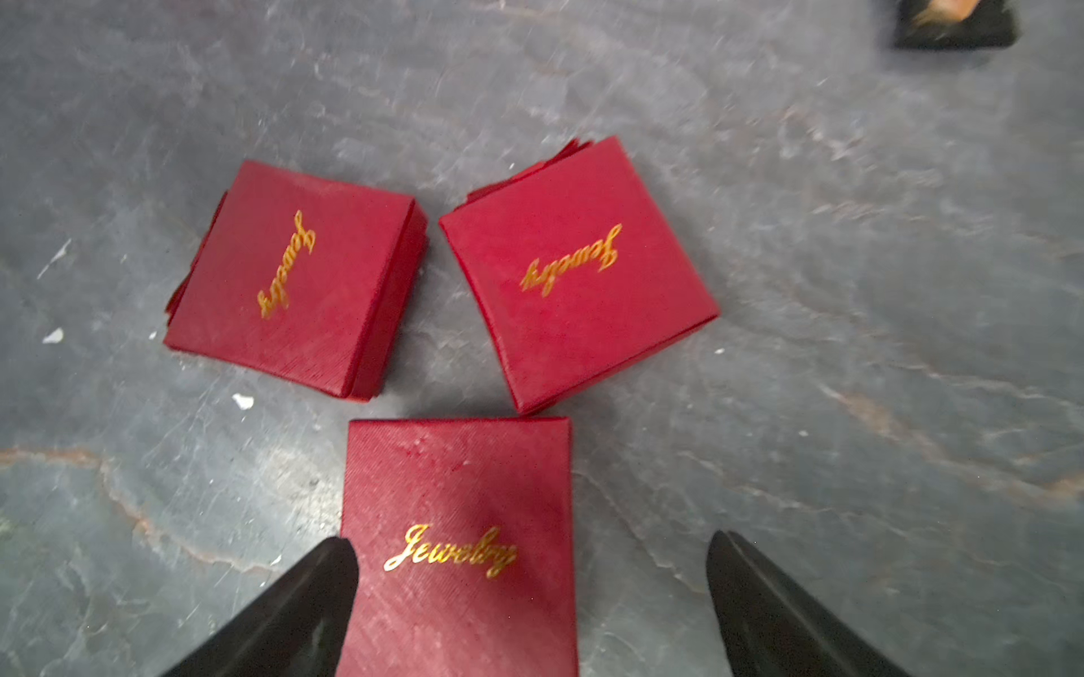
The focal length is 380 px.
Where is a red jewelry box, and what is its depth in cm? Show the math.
Location: (288, 302)
Edges: (200, 245), (404, 305)
Size in pixels = √((404 − 200)² + (305 − 245)²) = 213 px
Physical size ≈ 9.0 cm
Depth = focal length × physical size ÷ size in pixels = 380 × 9.0 ÷ 213 = 16.1 cm
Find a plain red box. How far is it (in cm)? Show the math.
Location: (569, 332)
Edges: (522, 172), (622, 368)
Size in pixels = √((622 − 522)² + (368 − 172)²) = 220 px
Physical size ≈ 8.7 cm
Depth = focal length × physical size ÷ size in pixels = 380 × 8.7 ÷ 220 = 15.0 cm
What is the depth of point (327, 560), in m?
0.085
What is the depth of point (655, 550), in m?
0.159
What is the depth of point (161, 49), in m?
0.242
